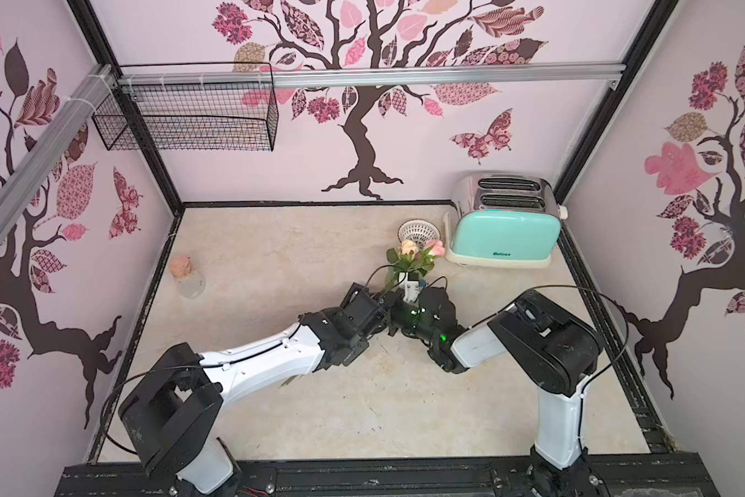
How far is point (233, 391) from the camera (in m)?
0.473
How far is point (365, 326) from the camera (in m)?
0.675
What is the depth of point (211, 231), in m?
1.176
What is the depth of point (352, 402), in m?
0.856
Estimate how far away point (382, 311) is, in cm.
68.0
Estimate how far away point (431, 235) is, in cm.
110.9
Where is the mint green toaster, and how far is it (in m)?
(501, 228), 0.998 m
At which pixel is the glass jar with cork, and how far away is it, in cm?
(190, 283), 99.1 cm
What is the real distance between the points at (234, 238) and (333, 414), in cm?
56.8
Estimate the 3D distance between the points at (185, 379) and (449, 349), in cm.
46.3
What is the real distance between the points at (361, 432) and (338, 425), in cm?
4.9
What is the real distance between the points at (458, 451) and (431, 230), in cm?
54.6
